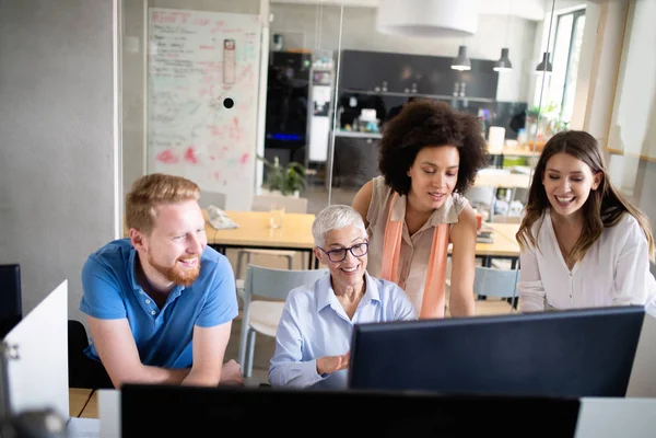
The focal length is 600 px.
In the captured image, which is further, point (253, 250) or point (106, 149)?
point (253, 250)

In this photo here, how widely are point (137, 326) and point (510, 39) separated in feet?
9.61

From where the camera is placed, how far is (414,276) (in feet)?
7.11

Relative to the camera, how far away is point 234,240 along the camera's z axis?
3436 millimetres

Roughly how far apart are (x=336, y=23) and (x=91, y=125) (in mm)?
1523

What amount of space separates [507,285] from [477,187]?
974 millimetres

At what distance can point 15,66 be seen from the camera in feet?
10.4

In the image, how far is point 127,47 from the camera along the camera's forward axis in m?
3.43

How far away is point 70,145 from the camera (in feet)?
10.8

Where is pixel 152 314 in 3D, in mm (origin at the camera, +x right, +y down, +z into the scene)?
(-514, 280, 1763)

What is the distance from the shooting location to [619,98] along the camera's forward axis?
3.69m

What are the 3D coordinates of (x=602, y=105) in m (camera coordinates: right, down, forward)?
(1.70, -0.70, 3.73)

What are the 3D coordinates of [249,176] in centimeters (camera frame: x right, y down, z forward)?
(-49, -27, 381)

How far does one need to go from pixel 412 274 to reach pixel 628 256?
0.70m

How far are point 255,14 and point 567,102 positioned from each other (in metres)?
2.00

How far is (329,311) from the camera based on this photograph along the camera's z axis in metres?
1.79

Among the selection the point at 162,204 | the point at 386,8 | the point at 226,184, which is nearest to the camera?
the point at 162,204

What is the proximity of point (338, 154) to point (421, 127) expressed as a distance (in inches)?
70.3

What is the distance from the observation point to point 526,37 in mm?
3705

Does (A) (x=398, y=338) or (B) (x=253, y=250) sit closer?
(A) (x=398, y=338)

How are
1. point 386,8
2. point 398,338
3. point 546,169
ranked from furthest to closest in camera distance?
point 386,8 → point 546,169 → point 398,338

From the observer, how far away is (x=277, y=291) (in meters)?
2.93
